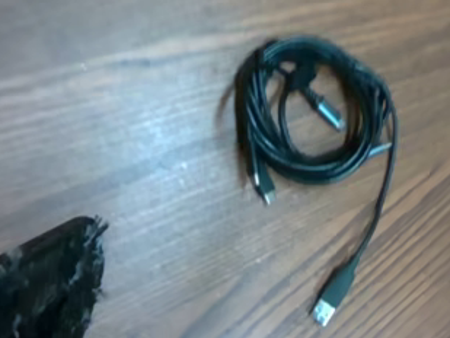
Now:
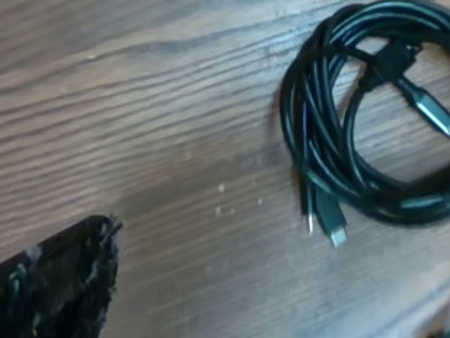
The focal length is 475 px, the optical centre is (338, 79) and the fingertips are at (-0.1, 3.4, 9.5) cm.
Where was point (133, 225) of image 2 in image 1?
[116, 195]
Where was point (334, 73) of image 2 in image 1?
[264, 83]
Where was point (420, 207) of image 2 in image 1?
[326, 169]
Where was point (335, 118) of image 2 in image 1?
[269, 111]
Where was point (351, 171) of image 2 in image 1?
[285, 144]
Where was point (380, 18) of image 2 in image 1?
[294, 48]
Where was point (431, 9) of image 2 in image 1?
[325, 43]
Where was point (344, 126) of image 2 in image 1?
[278, 115]
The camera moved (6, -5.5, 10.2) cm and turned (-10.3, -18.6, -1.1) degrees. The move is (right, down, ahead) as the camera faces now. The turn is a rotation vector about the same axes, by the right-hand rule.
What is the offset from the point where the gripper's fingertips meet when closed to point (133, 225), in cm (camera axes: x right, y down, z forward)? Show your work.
Same point in image 1: (116, 195)
Lens distortion: small
Corrected for the turn = (116, 195) rotated by (10.3, 18.6, 1.1) degrees = (287, 98)
Shift in x = 287 − 133 = 154 px
Pixels from centre = 287 − 338 = -51 px
Depth = (focal length × move right − pixels from centre × move ahead) / shift = (475 × 6 − (-51) × 10.2) / 154 = (2850 − (-520.2)) / 154 = 3370.2 / 154 = 21.9 cm
Right of the camera = (x − centre x) × depth / focal length = (133 − 338) × 21.9 / 475 = -9.5 cm
Down from the camera = (y − centre y) × depth / focal length = (225 − 79) × 21.9 / 475 = 6.7 cm
From the fingertips = (right, down, depth) − fingertips = (-9.5, 6.7, 21.9) − (-0.1, 3.4, 9.5) = (-9.4, 3.3, 12.4) cm
Between the fingers? no
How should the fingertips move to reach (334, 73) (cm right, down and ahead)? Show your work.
Same point in image 1: (264, 83)
Lens distortion: small
Corrected for the turn = (264, 83) rotated by (10.3, 18.6, 1.1) degrees = (421, -4)
Shift in x = 421 − 334 = 87 px
Pixels from centre = 421 − 338 = 83 px
Depth = (focal length × move right − pixels from centre × move ahead) / shift = (475 × 6 − 83 × 10.2) / 87 = (2850 − 846.6) / 87 = 2003.4 / 87 = 23.0 cm
Right of the camera = (x − centre x) × depth / focal length = (334 − 338) × 23.0 / 475 = -0.2 cm
Down from the camera = (y − centre y) × depth / focal length = (73 − 79) × 23.0 / 475 = -0.3 cm
From the fingertips = (right, down, depth) − fingertips = (-0.2, -0.3, 23.0) − (-0.1, 3.4, 9.5) = (-0.1, -3.7, 13.5) cm
Between the fingers? no
